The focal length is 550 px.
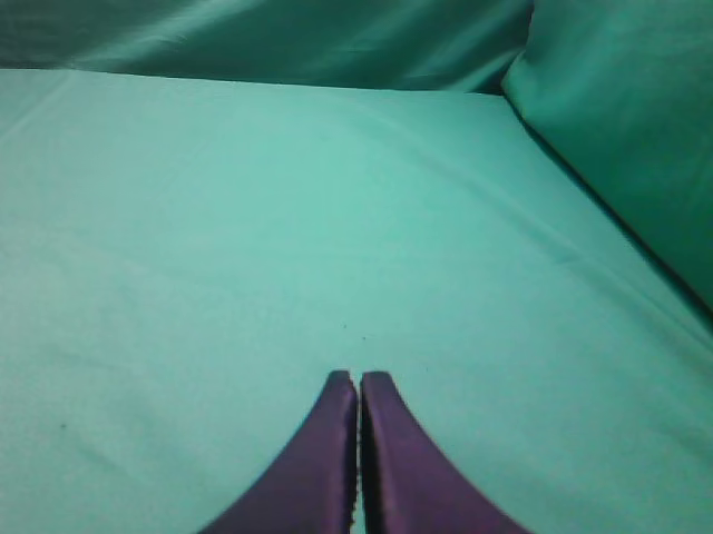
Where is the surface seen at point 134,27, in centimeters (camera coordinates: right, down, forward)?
(-27.5, -26.9, 67.4)

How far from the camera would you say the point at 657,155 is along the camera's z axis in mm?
400

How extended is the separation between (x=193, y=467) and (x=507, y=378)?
0.549ft

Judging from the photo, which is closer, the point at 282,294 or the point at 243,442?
the point at 243,442

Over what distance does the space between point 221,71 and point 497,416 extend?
57.7 centimetres

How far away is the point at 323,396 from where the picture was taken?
0.099 metres

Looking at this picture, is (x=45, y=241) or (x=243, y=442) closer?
(x=243, y=442)

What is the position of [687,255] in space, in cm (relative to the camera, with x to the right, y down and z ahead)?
(21.9, 0.6, 36.7)

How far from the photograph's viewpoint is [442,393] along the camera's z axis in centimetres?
29.0

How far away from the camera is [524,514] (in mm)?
239

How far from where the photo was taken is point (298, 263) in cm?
37.7

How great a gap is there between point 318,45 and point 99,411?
0.535 metres

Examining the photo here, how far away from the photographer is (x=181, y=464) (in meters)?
0.249

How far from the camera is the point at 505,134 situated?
0.586 metres

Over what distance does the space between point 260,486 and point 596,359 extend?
28.7cm

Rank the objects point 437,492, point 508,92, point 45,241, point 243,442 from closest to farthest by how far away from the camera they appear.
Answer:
point 437,492
point 243,442
point 45,241
point 508,92

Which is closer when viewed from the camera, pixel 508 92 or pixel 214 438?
pixel 214 438

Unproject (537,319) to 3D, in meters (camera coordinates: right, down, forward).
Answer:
(0.111, 0.046, 0.343)

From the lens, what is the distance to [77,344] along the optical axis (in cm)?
30.4

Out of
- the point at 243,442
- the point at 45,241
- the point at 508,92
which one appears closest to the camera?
the point at 243,442

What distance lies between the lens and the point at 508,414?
11.09 inches

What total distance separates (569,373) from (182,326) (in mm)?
223

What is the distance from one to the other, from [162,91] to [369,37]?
25.6 cm
